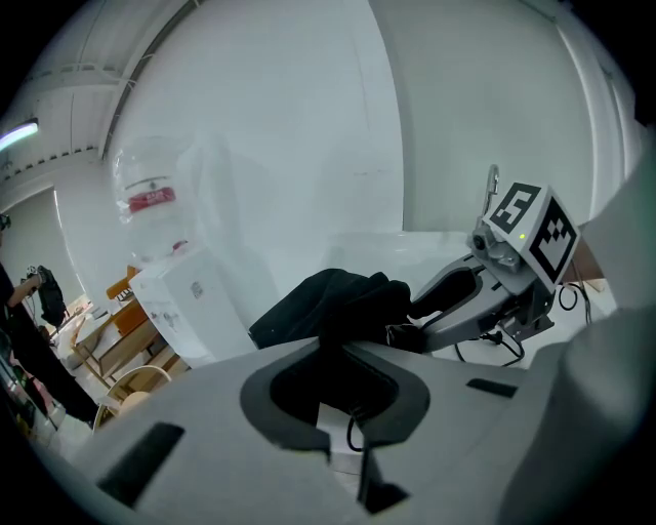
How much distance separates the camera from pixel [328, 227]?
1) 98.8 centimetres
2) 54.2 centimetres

2)

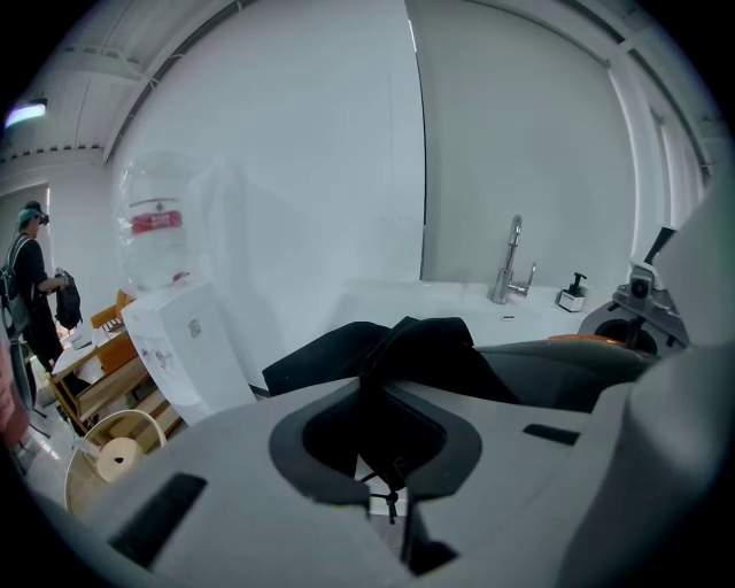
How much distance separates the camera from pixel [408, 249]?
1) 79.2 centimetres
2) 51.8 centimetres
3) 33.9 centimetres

2)

